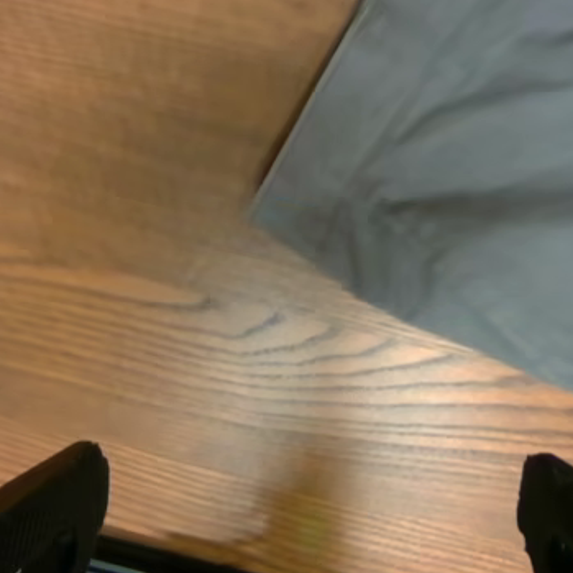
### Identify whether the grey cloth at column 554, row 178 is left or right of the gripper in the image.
Right, that's it.

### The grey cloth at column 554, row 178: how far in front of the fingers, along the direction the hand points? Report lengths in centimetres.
Approx. 17 cm.

